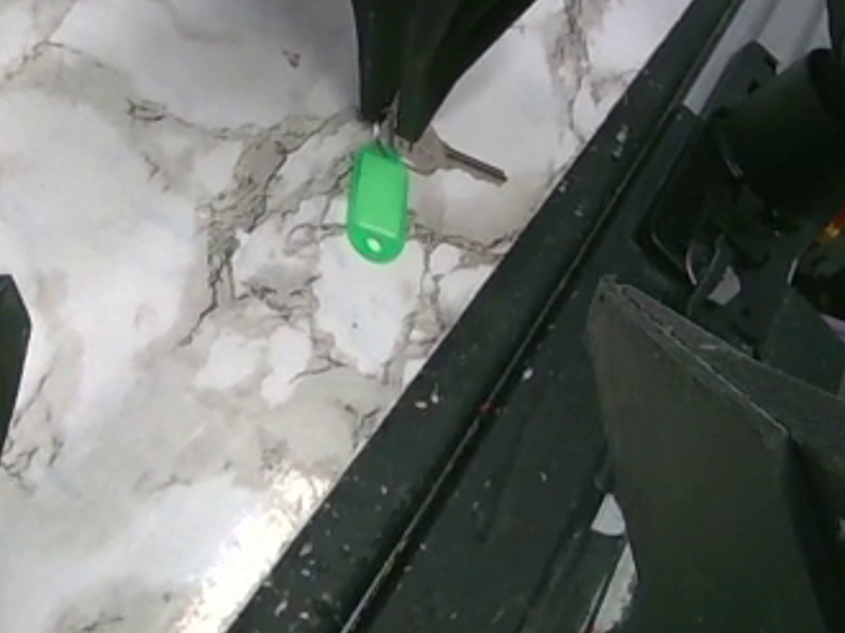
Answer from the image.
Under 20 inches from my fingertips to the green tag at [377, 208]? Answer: Yes
